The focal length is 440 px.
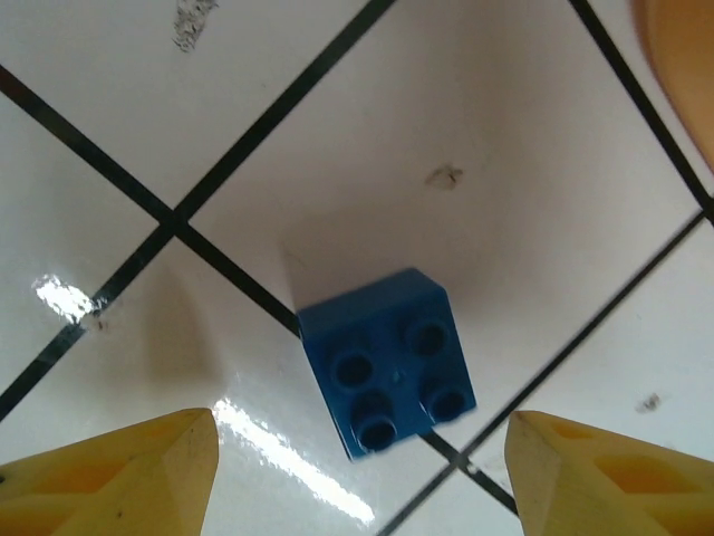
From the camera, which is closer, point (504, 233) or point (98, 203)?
point (98, 203)

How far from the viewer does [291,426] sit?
0.11 m

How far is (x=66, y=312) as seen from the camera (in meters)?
0.10

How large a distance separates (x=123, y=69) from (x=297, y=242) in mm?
49

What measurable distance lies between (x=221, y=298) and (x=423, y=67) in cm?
6.9

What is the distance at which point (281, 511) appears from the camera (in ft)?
0.39

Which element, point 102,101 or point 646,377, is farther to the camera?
point 646,377

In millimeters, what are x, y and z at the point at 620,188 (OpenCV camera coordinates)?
(70, -22, 115)

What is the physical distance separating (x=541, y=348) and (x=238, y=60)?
0.10 m

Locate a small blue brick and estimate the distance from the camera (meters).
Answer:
(389, 362), 0.093 meters

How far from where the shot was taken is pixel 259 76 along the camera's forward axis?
92 mm

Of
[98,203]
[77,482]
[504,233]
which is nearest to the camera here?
[77,482]

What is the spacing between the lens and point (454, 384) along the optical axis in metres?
0.09

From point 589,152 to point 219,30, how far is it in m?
0.09

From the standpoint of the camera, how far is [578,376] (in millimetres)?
128

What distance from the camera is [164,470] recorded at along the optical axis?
2.79 inches

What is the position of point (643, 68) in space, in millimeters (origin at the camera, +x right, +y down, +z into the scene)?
(71, -50, 108)

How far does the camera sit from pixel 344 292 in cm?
10.7
